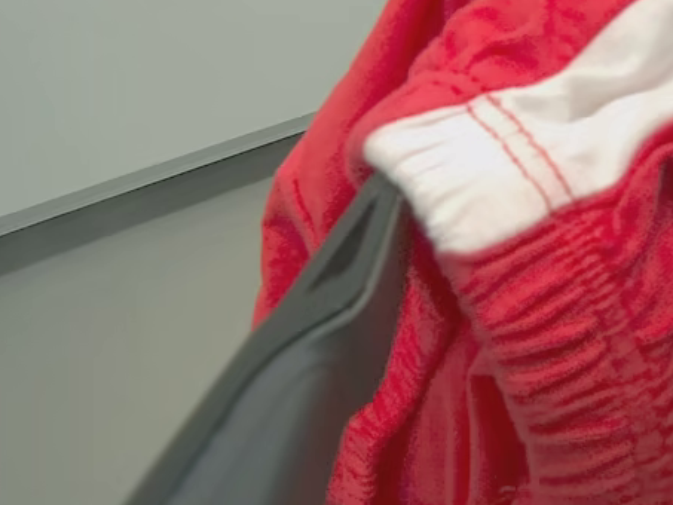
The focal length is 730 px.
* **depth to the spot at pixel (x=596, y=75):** 0.096m.
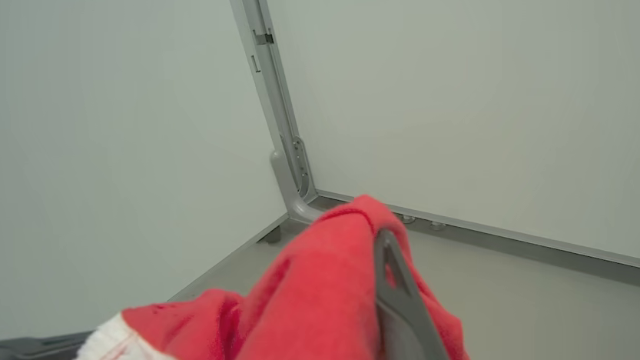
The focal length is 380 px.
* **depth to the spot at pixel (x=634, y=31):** 0.500m.
